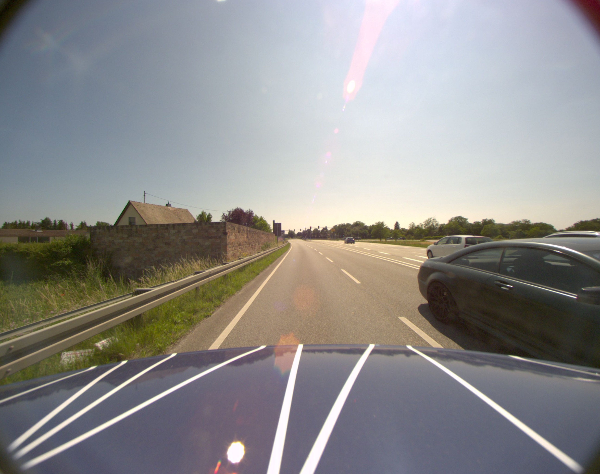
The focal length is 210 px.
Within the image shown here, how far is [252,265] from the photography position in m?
11.0

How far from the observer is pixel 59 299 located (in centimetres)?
737

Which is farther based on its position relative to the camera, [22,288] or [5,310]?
[22,288]

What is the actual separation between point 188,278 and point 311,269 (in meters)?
6.06

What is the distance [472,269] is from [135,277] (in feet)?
46.1

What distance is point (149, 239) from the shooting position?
35.6 feet

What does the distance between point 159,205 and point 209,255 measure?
32.9 meters

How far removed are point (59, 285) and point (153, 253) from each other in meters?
4.17

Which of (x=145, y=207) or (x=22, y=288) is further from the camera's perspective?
(x=145, y=207)

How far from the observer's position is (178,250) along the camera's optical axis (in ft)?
33.8

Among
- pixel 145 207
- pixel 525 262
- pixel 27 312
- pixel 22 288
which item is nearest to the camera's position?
pixel 525 262

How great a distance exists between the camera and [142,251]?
11.1 m

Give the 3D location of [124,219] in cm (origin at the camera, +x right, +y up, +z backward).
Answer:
(-2659, 298, -3176)

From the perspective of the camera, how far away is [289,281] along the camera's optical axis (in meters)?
8.11

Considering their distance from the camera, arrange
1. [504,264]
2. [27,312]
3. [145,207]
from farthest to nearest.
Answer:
[145,207] → [27,312] → [504,264]

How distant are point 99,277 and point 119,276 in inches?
83.6

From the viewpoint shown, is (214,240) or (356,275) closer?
(356,275)

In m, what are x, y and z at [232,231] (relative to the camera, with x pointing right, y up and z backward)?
(-3.50, 0.39, -10.78)

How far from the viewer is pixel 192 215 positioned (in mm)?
40199

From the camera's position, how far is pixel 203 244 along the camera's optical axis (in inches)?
390

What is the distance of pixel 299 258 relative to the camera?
16.2 meters

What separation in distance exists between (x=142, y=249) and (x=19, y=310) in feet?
14.7

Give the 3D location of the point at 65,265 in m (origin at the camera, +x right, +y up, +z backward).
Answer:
(-11.79, -1.31, -10.53)
